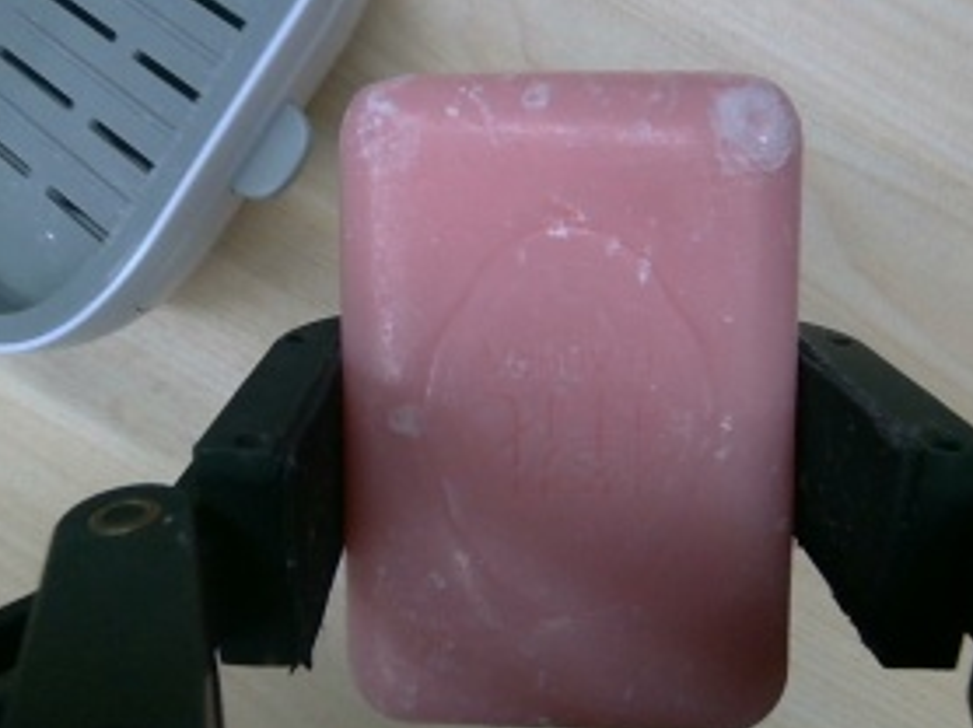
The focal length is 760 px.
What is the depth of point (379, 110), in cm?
7.9
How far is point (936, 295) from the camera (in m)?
0.187
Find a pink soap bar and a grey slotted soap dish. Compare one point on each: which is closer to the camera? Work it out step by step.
Pink soap bar: pixel (572, 204), depth ≈ 7.9 cm
Grey slotted soap dish: pixel (103, 43), depth ≈ 15.6 cm
Compare the depths: 7.9 < 15.6
Answer: pink soap bar
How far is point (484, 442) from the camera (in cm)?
8.2
